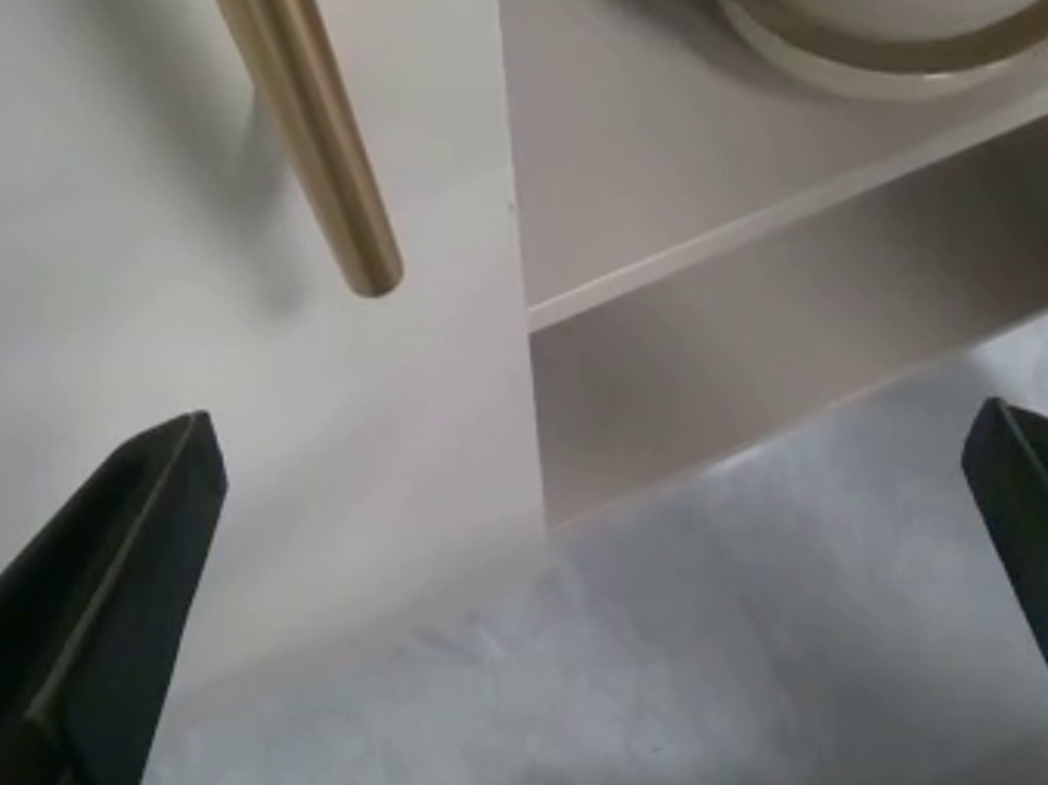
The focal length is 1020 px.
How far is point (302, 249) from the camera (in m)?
0.211
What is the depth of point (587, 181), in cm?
33.8
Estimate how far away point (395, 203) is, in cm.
21.4
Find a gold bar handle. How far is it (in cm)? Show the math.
Pixel: (296, 103)
Endpoints: (263, 114), (343, 79)
Apparent size = sqrt((343 - 263)^2 + (114 - 79)^2) = 87 px
Real size ≈ 1.2 cm
Depth = focal length * real size / apparent size = 1020 * 1.2 / 87 = 14.1 cm
